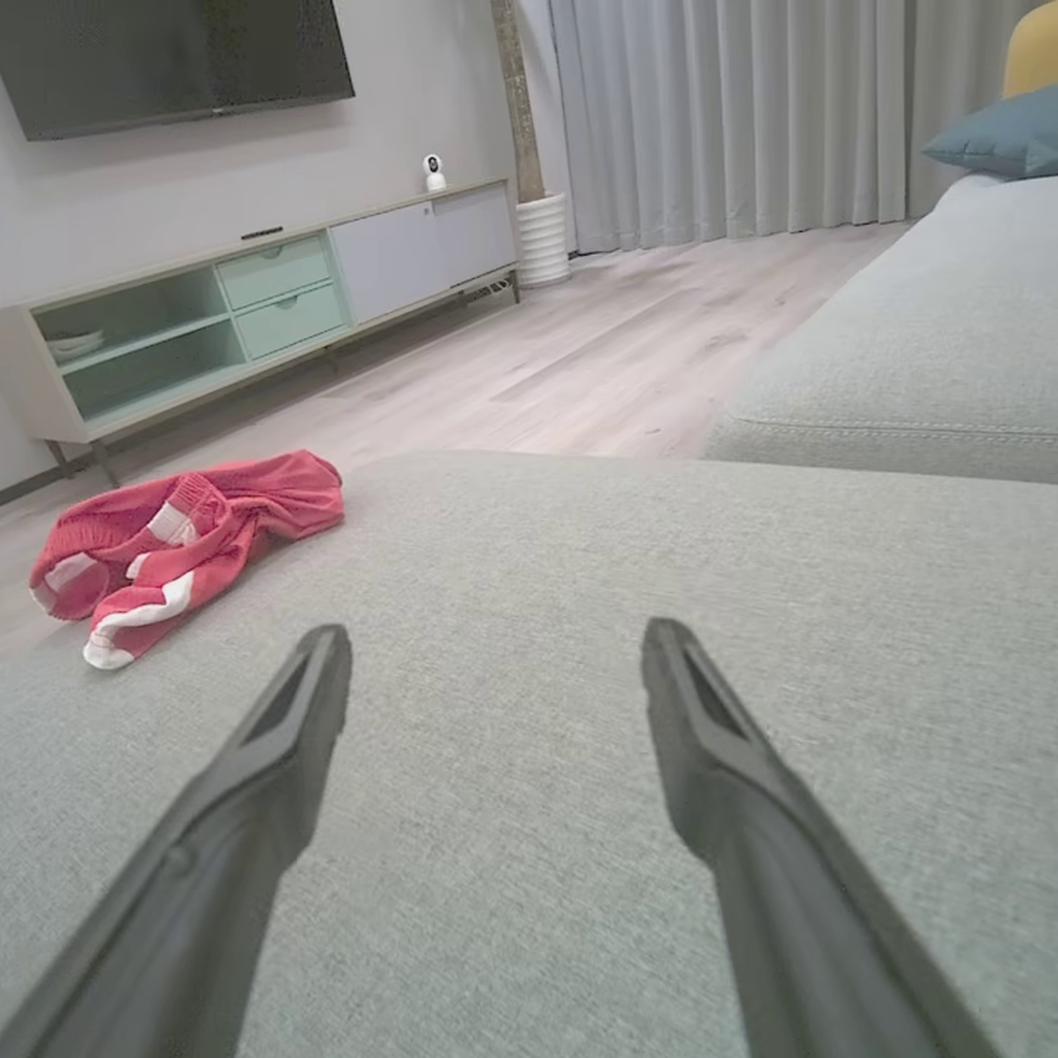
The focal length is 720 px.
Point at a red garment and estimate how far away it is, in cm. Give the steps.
Location: (149, 548)
Edge pixels: (53, 616), (299, 451)
Size in pixels = √((299 − 53)² + (616 − 451)²) = 296 px
Physical size ≈ 18.5 cm
Depth = focal length × physical size ÷ size in pixels = 720 × 18.5 ÷ 296 = 45.0 cm
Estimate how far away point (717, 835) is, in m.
0.079
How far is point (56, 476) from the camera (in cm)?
219.7
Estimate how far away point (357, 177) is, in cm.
283.2
